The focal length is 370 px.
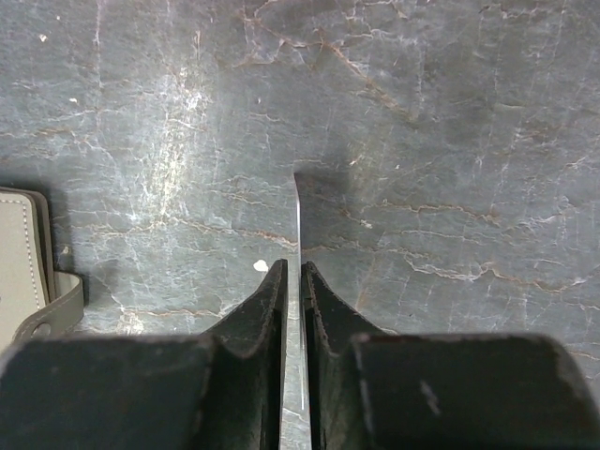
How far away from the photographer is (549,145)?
0.529 feet

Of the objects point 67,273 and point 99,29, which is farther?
point 67,273

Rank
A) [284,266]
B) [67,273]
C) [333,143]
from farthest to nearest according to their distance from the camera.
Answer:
[67,273]
[333,143]
[284,266]

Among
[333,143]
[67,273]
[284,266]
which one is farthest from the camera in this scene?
[67,273]

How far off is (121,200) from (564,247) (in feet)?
0.704

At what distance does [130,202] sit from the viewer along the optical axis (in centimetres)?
17.5

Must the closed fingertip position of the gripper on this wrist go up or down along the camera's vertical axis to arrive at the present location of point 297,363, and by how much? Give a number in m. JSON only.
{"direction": "down", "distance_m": 0.058}

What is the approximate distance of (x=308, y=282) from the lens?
0.389 feet

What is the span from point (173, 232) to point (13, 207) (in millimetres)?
68

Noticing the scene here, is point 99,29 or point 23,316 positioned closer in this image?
point 99,29

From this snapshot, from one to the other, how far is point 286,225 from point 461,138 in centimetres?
8.8

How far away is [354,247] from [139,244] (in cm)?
10.6

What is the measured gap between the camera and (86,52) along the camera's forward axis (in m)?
0.155

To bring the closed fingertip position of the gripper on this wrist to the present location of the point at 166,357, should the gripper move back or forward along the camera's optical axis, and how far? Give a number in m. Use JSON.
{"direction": "back", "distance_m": 0.116}

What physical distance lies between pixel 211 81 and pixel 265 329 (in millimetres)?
117

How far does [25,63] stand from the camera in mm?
157

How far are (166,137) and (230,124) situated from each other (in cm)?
3.0

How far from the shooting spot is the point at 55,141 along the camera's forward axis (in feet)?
0.547

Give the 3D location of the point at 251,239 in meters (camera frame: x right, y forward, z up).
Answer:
(-0.023, 0.179, -0.006)

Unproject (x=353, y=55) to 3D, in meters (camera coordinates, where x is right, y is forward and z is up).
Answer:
(0.023, 0.152, 0.071)

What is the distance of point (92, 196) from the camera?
0.175m

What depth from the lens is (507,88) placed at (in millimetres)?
154

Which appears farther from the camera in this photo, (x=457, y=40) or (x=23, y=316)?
(x=23, y=316)

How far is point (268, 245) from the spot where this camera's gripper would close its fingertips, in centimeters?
3.4

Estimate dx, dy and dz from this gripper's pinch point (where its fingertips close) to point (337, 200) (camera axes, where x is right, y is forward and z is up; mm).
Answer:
(20, 22, 30)

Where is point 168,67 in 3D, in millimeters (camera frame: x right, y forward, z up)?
(-56, 156, 68)

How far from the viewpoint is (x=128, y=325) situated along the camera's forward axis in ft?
0.645
